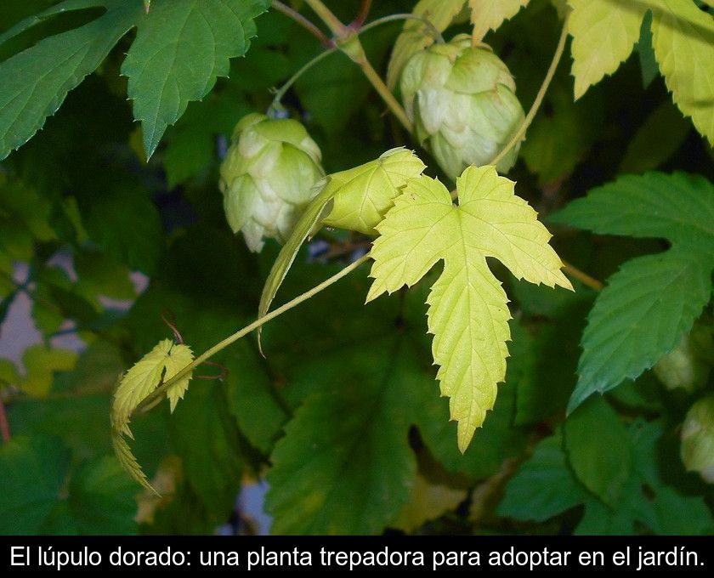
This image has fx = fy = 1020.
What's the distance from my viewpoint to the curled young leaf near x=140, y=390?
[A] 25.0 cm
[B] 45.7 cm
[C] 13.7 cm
A
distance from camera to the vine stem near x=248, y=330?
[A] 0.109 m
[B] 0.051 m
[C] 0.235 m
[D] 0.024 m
C
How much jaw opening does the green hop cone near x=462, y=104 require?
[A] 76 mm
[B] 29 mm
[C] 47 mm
B
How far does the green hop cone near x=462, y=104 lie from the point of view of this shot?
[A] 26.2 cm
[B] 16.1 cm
A
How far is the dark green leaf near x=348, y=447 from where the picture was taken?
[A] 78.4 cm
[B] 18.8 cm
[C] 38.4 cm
C
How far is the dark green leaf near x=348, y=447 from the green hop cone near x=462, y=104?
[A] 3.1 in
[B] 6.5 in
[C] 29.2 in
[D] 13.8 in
B
